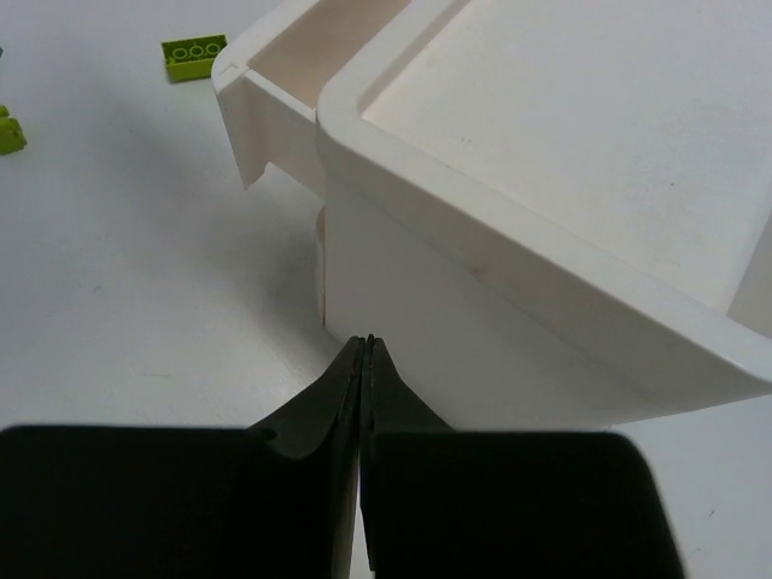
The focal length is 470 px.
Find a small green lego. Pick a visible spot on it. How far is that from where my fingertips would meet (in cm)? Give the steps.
Where the fingertips would meet: pixel (366, 349), depth ≈ 14.9 cm
Small green lego: pixel (188, 57), depth ≈ 48.0 cm
Forward = object depth − fingertip depth = 48.0 − 14.9 = 33.1 cm
Right of the fingertips ≈ -19.6 cm
Down from the fingertips ≈ -26.2 cm
Total distance = √(forward² + right² + down²) = √(33.1² + (-19.6)² + (-26.2)²) = 46.5 cm
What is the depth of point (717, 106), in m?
0.22
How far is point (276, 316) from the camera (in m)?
0.41
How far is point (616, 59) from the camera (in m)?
0.22
